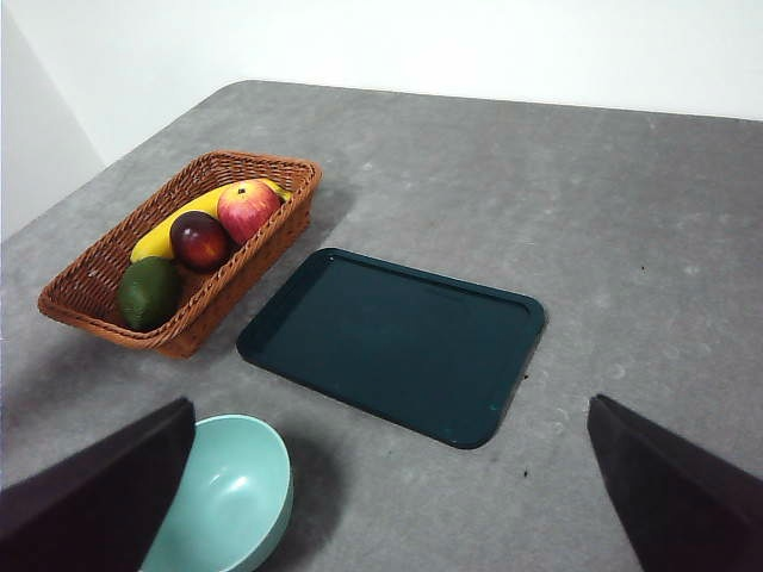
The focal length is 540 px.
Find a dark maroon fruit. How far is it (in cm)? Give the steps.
Pixel: (200, 238)
Edge pixels: (177, 259), (221, 224)
Size in pixels = sqrt((221 - 177)**2 + (259 - 224)**2) = 56 px
True size ~ 6.0 cm
Depth = focal length * true size / size in pixels = 540 * 6.0 / 56 = 57.9 cm
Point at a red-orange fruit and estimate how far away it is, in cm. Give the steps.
Pixel: (248, 211)
Edge pixels: (224, 227), (267, 186)
Size in pixels = sqrt((267 - 224)**2 + (227 - 186)**2) = 59 px
True size ~ 6.5 cm
Depth = focal length * true size / size in pixels = 540 * 6.5 / 59 = 59.5 cm
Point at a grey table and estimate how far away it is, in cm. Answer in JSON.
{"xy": [620, 238], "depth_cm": 54.1}
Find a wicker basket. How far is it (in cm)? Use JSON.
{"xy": [256, 255], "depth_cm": 56.4}
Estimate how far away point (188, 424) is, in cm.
12.2
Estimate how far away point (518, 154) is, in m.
0.678
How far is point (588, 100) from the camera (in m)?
0.726
